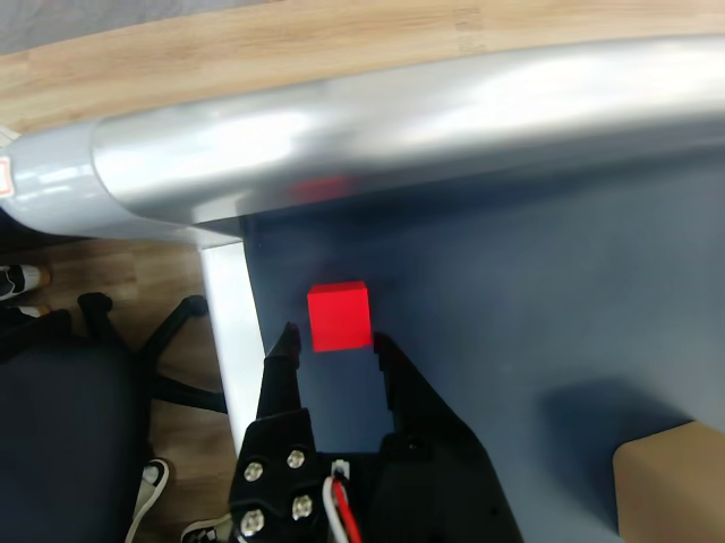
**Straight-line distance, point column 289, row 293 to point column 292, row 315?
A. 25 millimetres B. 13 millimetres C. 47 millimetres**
B. 13 millimetres

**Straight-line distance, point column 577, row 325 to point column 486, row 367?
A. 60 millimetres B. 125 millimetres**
A. 60 millimetres

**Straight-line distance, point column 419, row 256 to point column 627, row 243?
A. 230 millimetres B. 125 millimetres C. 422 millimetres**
B. 125 millimetres

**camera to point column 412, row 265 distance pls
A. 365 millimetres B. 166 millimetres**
B. 166 millimetres

